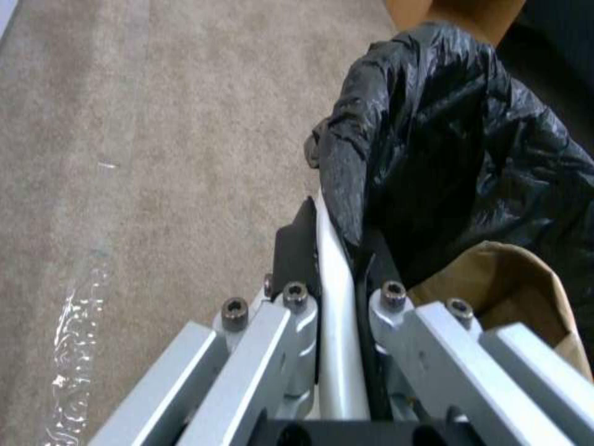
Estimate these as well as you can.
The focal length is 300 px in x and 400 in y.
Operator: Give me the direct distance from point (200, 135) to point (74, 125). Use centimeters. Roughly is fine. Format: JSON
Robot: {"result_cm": 22}
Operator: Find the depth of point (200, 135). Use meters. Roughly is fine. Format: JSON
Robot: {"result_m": 0.62}
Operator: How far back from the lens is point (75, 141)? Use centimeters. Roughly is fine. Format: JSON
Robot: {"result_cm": 53}
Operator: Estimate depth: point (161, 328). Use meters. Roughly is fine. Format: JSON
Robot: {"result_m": 0.43}
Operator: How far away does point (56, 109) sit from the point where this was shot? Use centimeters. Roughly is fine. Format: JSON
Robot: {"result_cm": 54}
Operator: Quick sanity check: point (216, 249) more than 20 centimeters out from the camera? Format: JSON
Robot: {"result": true}
